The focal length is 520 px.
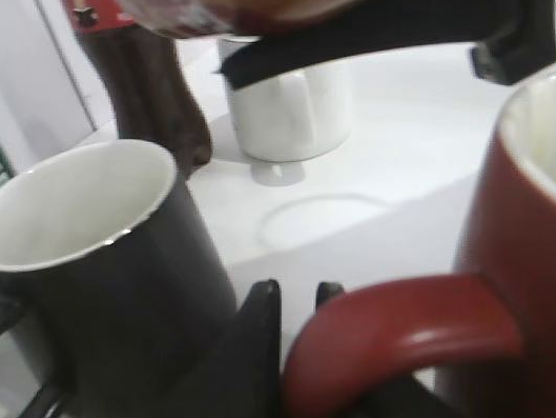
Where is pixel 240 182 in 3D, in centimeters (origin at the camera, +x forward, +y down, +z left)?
(34.4, -1.8, 2.5)

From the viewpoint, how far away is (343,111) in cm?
34.5

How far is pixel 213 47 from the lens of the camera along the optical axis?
0.564m

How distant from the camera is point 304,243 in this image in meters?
0.282

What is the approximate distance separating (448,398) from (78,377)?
0.477 feet

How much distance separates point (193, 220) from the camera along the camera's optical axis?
8.30 inches

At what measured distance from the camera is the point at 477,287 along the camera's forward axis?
0.256 feet

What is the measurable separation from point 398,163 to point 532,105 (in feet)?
0.766

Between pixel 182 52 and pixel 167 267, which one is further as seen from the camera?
pixel 182 52

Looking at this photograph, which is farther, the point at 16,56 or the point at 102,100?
the point at 102,100

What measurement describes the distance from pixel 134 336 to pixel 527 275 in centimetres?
15.4

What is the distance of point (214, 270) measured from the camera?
22.3cm

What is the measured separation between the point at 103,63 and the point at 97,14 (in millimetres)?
31

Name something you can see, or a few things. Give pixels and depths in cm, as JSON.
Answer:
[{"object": "cola bottle", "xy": [138, 60], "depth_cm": 31.0}, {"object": "white cup", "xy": [286, 103], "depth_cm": 31.4}]

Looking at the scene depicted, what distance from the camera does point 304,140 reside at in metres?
0.335

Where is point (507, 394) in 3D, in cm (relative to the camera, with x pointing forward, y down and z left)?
(8.1, 2.8, -3.5)

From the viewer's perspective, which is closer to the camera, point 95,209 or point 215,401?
point 215,401

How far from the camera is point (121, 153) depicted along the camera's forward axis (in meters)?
0.230
